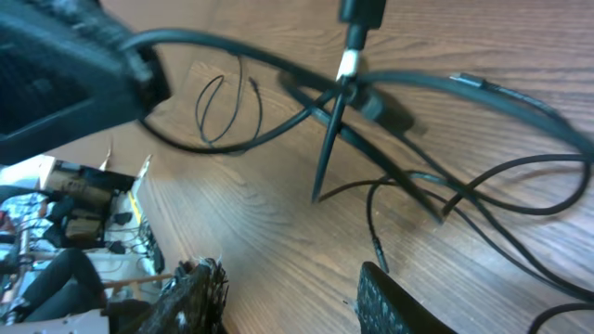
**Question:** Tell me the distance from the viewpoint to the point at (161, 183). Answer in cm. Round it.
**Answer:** ~78cm.

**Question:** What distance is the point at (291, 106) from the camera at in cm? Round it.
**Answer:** ~49cm.

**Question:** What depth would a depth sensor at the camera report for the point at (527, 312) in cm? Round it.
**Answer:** ~23cm.

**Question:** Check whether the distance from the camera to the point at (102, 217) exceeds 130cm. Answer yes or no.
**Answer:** Yes.

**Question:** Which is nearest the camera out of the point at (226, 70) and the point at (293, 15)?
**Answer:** The point at (293, 15).

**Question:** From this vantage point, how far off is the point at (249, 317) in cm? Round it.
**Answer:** ~44cm.

